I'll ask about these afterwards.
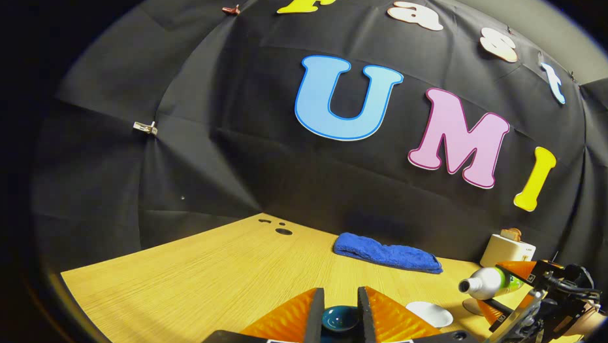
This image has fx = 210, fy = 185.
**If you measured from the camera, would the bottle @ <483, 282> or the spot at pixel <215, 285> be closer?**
The bottle @ <483, 282>.

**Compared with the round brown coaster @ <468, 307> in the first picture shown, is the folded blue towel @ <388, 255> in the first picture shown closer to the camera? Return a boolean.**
False

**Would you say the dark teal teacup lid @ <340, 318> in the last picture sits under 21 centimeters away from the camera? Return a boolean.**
True

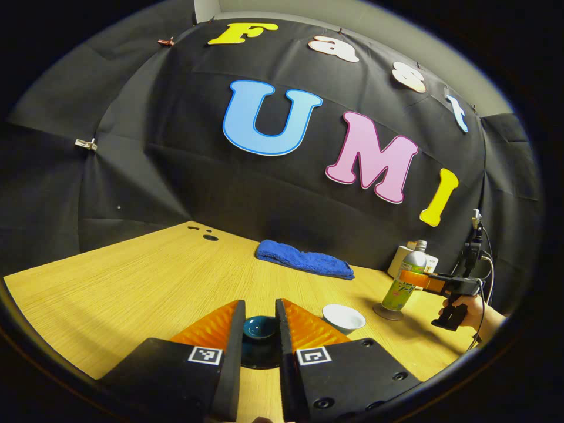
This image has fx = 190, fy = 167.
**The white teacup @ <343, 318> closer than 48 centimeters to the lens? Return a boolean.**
True

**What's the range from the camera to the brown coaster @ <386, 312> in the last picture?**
35 centimeters.

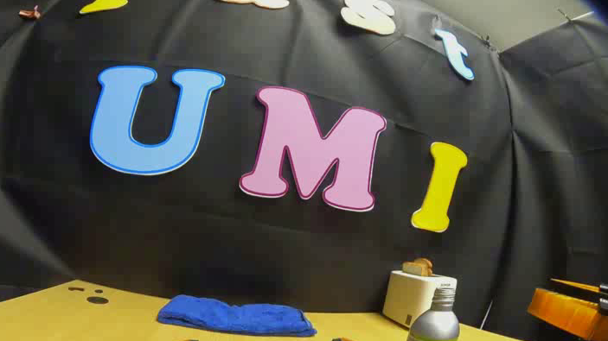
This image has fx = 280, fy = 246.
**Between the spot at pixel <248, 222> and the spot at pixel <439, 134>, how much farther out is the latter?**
18 centimeters.

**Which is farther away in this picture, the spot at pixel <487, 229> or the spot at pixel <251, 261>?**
The spot at pixel <487, 229>.

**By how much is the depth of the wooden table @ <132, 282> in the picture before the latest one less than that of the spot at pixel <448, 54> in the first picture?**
36 centimeters.

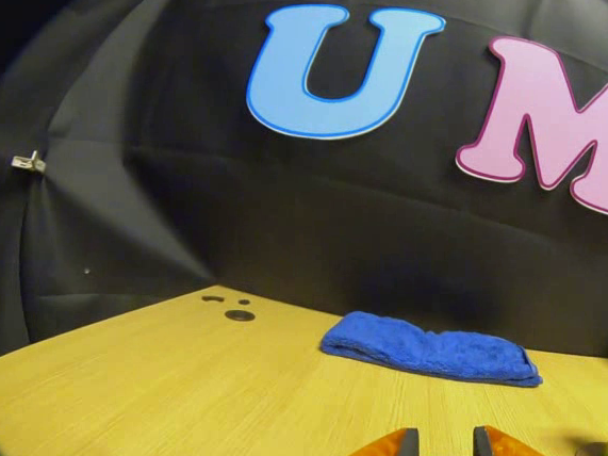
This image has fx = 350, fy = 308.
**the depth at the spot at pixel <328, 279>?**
67 centimeters.

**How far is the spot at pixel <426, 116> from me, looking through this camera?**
56 centimeters.

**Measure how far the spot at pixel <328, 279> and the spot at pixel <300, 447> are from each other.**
43 centimeters.

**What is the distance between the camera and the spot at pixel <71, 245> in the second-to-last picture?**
54 centimeters.

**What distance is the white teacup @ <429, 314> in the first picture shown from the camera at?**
20 centimeters.

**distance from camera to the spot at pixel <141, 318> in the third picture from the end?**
15 centimeters.

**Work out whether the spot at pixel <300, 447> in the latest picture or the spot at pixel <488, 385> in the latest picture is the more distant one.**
The spot at pixel <488, 385> in the latest picture.

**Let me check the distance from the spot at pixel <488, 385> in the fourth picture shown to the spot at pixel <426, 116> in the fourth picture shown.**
52 centimeters.

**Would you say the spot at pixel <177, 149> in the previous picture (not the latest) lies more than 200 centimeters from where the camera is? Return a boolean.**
False

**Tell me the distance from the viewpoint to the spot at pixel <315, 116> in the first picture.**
69 centimeters.

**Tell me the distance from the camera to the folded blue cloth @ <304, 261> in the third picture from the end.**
63 centimeters.

